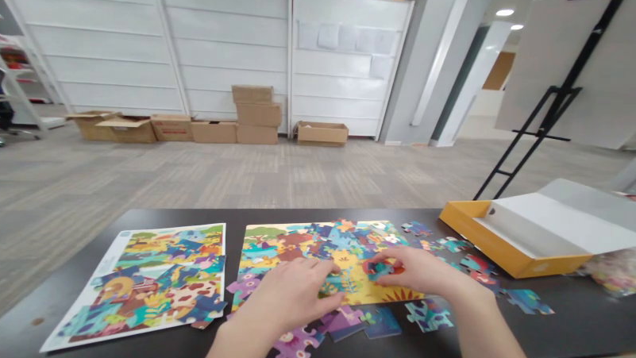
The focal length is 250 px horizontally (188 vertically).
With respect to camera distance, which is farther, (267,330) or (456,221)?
(456,221)

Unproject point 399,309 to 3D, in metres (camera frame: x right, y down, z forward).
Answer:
(0.114, 0.240, 0.320)

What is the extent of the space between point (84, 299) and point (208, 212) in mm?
1310

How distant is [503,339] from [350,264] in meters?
0.22

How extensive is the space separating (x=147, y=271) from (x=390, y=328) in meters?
0.37

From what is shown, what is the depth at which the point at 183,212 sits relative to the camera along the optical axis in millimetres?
1507

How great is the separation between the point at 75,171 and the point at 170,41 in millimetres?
1658

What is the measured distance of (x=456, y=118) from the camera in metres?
3.15

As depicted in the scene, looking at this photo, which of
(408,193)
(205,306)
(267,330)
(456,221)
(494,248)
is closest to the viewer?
(267,330)

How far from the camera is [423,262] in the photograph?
30.8cm

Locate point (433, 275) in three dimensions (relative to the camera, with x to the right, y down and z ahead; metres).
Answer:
(0.140, 0.154, 0.282)

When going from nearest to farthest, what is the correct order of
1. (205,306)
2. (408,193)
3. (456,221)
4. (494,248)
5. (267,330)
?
(267,330) < (205,306) < (494,248) < (456,221) < (408,193)

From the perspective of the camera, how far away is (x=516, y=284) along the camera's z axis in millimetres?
382

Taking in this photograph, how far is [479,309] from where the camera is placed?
24.0 centimetres

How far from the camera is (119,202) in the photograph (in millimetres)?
1530

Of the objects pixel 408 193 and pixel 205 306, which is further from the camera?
pixel 408 193

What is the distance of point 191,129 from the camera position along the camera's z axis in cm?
276.1

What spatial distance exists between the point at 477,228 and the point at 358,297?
12.07 inches

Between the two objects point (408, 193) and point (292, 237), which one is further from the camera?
point (408, 193)

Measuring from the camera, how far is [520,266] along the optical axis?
378mm

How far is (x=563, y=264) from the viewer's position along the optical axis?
0.39 meters

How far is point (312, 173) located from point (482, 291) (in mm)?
1864

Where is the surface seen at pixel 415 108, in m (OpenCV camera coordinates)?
(1.116, -1.042, 2.900)
